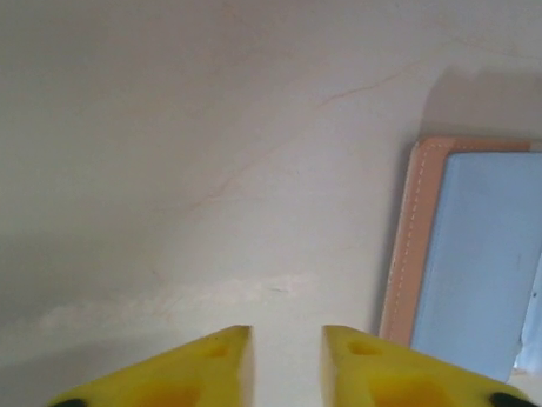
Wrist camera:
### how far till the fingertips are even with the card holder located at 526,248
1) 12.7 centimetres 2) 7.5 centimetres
2)

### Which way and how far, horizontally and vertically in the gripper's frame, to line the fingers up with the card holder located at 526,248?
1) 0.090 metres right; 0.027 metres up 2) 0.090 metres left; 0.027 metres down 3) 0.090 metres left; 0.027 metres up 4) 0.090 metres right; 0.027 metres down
4)

